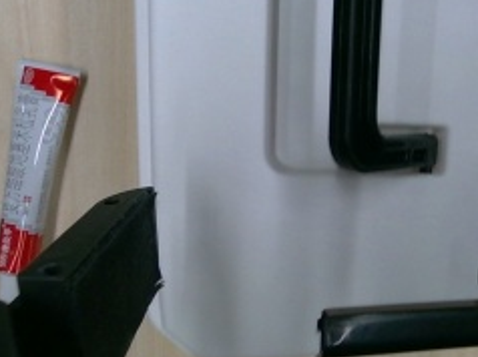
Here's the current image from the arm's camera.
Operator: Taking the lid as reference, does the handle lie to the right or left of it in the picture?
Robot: Left
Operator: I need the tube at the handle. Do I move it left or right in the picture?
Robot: Right
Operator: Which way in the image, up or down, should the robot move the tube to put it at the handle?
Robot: Up
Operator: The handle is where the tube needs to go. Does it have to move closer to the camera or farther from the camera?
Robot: Closer
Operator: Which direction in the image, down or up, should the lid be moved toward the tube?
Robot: Down
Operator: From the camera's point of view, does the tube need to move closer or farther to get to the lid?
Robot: Closer
